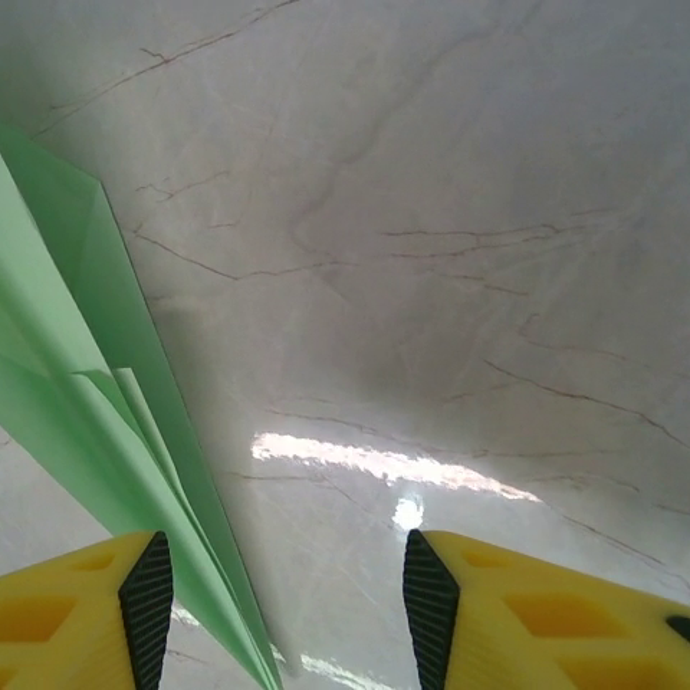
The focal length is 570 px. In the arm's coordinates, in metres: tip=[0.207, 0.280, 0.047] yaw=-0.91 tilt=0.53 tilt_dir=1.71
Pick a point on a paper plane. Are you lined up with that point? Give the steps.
Paper plane: at (12, 331)
Going straight down, the gripper lands at: (362, 472)
Offset right in the image ~ -0.098 m
Offset up in the image ~ 0.027 m
Image right, in the arm's axes = (cos(yaw), sin(yaw)) = (cos(-0.91), sin(-0.91)) = (0.614, -0.790)
Image up, in the arm's axes = (-sin(yaw), cos(yaw)) = (0.790, 0.614)
Move = offset right * image right + offset up * image up = -0.098 * (0.614, -0.790) + 0.027 * (0.790, 0.614) = (-0.039, 0.094) m
Goal = tip + move = (0.207, 0.280) + (-0.039, 0.094) = (0.168, 0.374) m
Distance to move = sqrt((-0.039)**2 + 0.094**2) = 0.102 m
Lined up (within 0.02 m)? 0.102 >= 0.02, so no
